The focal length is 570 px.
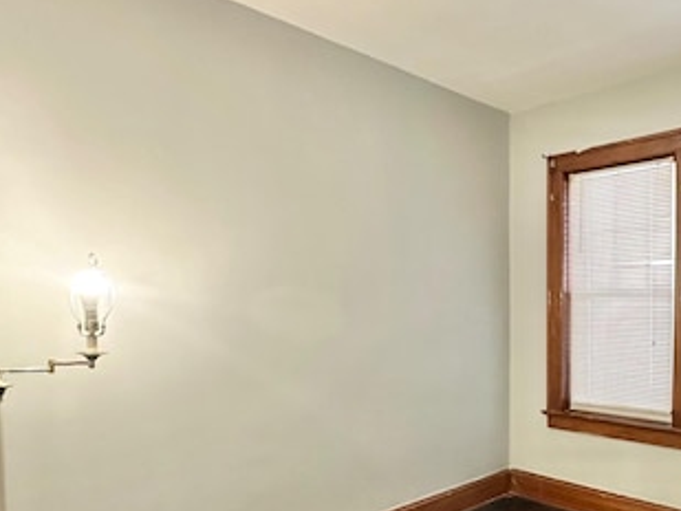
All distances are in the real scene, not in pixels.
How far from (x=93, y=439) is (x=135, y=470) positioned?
199 millimetres

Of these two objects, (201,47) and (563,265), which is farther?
(563,265)

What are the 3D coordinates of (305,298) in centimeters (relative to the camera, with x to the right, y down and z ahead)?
(-14, 22, 289)

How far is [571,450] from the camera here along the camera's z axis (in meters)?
3.32

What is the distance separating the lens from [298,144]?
2920mm

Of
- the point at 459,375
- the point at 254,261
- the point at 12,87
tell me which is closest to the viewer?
the point at 12,87

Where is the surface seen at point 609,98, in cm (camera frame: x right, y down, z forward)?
(160, -93, 329)

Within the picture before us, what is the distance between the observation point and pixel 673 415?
2767mm

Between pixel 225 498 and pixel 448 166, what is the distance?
2.19 metres

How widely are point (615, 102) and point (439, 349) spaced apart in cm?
179

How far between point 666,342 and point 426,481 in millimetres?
1625

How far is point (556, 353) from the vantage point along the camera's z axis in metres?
3.46

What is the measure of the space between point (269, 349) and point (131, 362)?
0.58 m

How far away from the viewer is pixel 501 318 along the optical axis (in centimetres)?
375

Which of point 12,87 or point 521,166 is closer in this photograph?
point 12,87

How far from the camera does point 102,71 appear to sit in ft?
8.10

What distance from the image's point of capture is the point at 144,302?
2471 millimetres

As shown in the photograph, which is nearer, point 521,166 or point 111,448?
point 111,448

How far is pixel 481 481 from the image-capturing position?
138 inches

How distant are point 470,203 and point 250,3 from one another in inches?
63.3

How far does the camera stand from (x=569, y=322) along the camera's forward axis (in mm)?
3460

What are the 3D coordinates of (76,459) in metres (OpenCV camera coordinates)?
(-0.92, 0.76, 2.28)

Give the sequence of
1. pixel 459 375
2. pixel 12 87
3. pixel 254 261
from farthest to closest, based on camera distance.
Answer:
pixel 459 375 → pixel 254 261 → pixel 12 87
